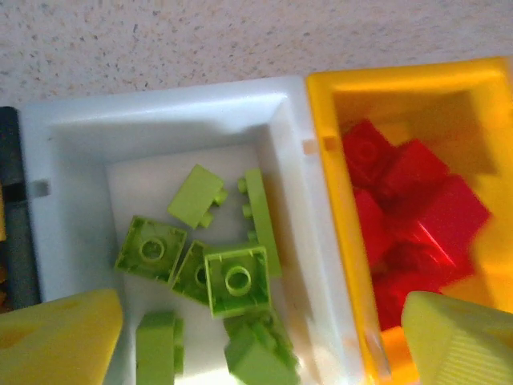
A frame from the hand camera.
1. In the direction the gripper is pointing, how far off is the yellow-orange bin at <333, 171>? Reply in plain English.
Approximately 6.4cm.
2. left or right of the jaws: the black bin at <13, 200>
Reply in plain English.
Confirmed: left.
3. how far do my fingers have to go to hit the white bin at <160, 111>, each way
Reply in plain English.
It's 4.3cm to the left, 4.3cm up and 6.5cm forward.
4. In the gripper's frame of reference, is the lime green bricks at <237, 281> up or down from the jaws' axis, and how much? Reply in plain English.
The TCP, moving up or down in the gripper's frame to center on the lime green bricks at <237, 281>, needs to go 4.2cm down.
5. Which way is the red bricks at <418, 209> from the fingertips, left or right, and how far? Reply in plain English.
That's 8.4cm to the right.
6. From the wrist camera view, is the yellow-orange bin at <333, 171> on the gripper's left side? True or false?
False.
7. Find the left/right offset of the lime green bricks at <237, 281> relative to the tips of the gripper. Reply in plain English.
About 1.2cm to the left.
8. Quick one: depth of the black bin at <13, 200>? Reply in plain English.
Somewhere near 11.8cm.
